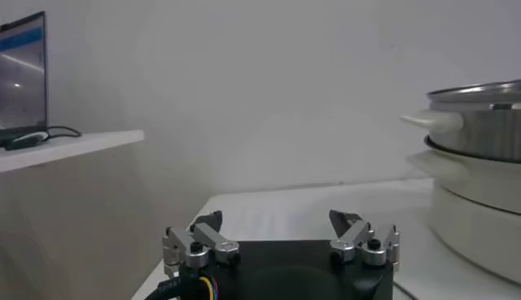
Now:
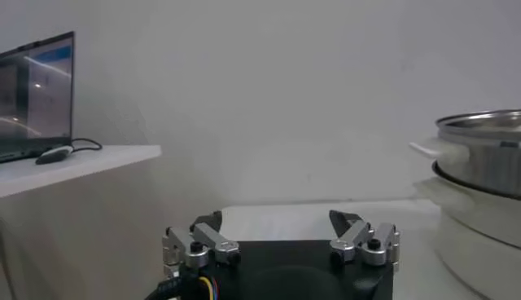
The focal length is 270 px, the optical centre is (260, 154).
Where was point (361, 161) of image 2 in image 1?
[351, 143]
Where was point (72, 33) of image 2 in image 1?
[43, 14]
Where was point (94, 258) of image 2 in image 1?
[79, 256]
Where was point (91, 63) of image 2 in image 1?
[67, 49]
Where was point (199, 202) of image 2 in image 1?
[187, 192]
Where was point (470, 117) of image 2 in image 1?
[461, 91]
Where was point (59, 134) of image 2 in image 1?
[32, 123]
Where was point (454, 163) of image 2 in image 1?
[447, 131]
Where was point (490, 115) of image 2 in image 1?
[481, 88]
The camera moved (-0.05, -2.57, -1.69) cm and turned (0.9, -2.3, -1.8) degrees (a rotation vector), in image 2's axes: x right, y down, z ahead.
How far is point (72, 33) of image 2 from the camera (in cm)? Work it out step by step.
In image 1: (43, 14)
Lens distortion: small
With the camera's turn undone = (43, 14) rotated by (-0.9, 2.3, 1.8) degrees = (66, 17)
Disparity in y = 17 - 33 = -16 px
Pixels from centre = 17 - 154 = -137 px
Depth = (focal length * move down - pixels from centre * move ahead) / disparity = (270 * (-2.57) - (-137) * (-1.69)) / (-16) = (-693.9 - 231.53) / (-16) = -925.43 / (-16) = 57.8 cm
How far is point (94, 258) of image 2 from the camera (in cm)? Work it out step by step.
In image 1: (79, 256)
Lens distortion: small
With the camera's turn undone = (79, 256) rotated by (-0.9, 2.3, 1.8) degrees = (90, 253)
Disparity in y = 253 - 258 = -5 px, too small to triangulate
Depth by eye ≈ 89.7 cm
